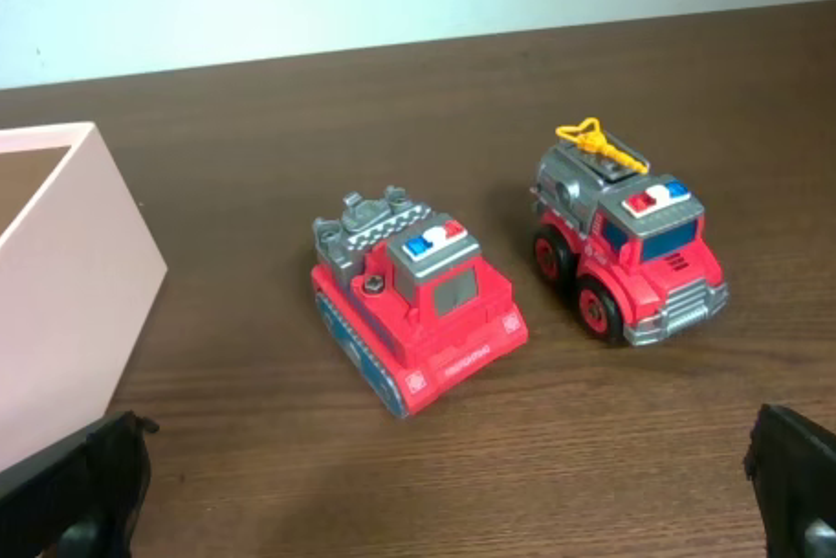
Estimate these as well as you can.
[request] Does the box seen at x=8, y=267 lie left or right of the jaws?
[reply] left
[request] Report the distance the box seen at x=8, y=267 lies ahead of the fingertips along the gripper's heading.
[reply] around 124 mm
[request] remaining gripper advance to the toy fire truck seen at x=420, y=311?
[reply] around 129 mm
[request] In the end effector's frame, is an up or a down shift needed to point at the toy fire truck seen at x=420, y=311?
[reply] down
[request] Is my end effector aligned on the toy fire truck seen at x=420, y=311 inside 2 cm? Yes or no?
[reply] no
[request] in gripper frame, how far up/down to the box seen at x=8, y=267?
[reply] 36 mm down
